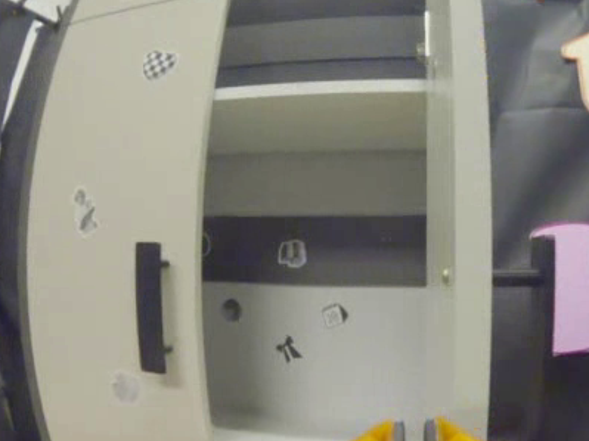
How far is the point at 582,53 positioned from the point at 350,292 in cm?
85.4

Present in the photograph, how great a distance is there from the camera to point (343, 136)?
0.659 m

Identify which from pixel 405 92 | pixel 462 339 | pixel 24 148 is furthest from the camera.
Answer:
pixel 24 148

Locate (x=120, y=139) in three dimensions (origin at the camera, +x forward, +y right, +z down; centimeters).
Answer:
(52.6, -20.9, -10.7)

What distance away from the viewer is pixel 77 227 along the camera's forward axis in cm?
52.5

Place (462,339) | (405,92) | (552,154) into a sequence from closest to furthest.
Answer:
(462,339) < (405,92) < (552,154)

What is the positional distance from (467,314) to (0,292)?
135.9 cm

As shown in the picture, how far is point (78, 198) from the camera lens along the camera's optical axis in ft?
1.736

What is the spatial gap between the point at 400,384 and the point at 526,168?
592 mm

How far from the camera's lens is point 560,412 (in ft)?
2.695

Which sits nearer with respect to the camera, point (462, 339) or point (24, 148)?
point (462, 339)

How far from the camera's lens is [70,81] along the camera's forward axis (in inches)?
22.13

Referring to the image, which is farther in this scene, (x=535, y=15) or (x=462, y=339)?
(x=535, y=15)

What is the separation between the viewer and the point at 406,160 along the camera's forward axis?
73.3 centimetres

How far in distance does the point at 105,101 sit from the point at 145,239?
8.12 inches

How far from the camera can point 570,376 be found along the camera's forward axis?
827 mm

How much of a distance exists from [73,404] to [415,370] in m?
0.513

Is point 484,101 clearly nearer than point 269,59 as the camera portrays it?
Yes

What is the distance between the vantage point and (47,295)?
0.528 meters

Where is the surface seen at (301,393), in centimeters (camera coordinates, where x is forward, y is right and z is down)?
(74.2, 0.2, 32.3)

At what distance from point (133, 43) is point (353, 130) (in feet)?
1.063

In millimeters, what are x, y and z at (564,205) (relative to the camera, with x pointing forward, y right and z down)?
(891, 572, -41)

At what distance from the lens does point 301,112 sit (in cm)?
55.3
